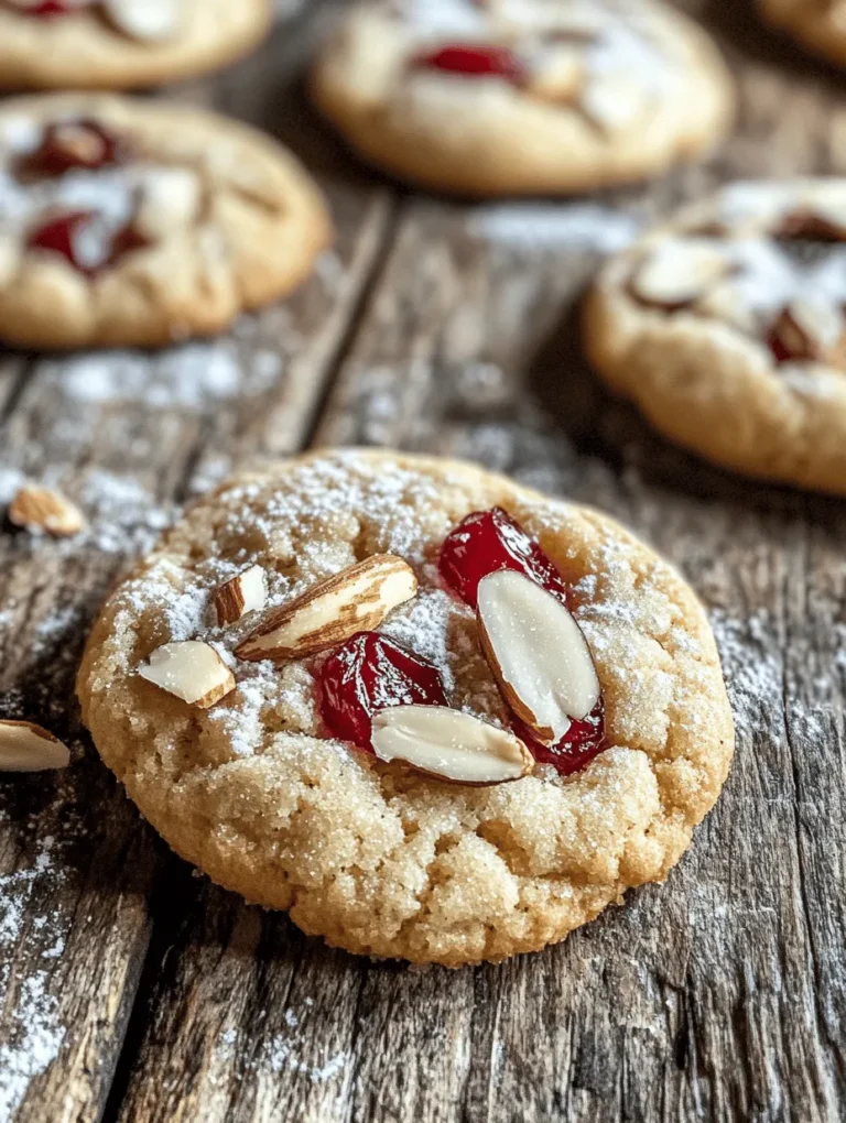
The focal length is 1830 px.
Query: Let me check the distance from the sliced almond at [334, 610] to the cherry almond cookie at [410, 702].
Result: 0.6 inches
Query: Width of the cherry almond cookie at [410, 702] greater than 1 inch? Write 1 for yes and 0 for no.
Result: 1
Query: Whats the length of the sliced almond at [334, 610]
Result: 0.9 inches
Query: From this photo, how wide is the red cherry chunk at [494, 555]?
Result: 0.6 inches
